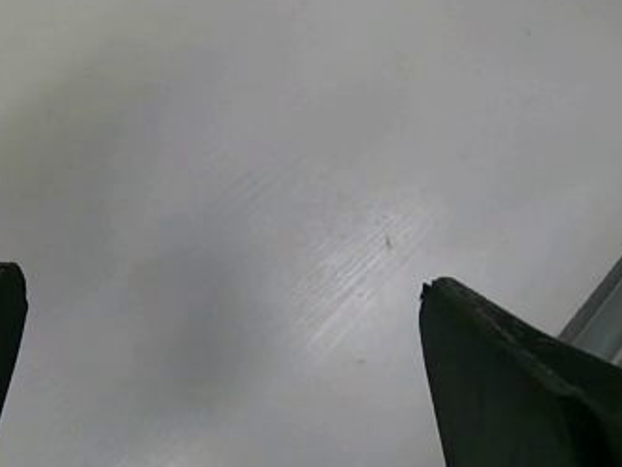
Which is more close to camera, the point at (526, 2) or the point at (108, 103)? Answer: point at (108, 103)
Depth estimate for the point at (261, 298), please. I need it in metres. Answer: 0.327
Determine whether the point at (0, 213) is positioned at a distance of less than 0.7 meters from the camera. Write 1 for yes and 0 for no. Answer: 1
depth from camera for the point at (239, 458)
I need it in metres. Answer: 0.321
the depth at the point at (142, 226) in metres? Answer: 0.302
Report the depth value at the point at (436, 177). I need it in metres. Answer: 0.373
